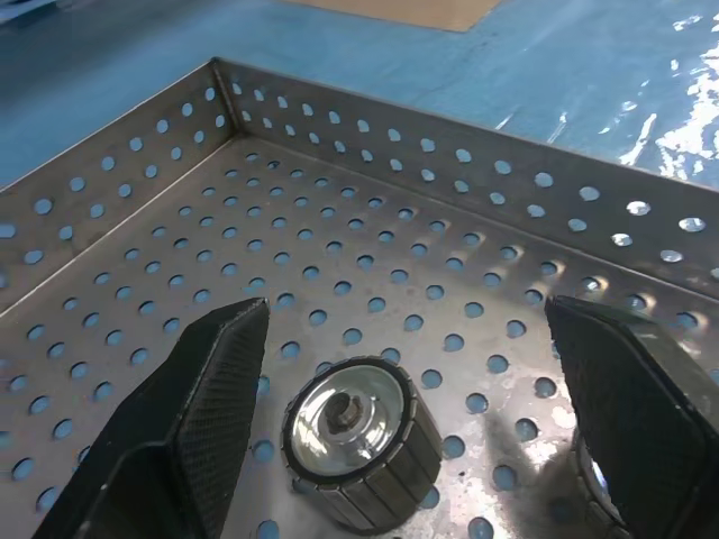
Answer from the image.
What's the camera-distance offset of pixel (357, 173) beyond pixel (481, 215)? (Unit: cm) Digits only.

2.7

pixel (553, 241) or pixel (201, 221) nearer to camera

pixel (553, 241)

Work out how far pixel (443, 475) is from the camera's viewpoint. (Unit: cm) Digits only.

11.8

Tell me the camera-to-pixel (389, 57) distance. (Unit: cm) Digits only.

28.6

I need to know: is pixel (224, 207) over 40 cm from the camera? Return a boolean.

False

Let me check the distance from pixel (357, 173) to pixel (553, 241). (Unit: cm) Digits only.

9.0

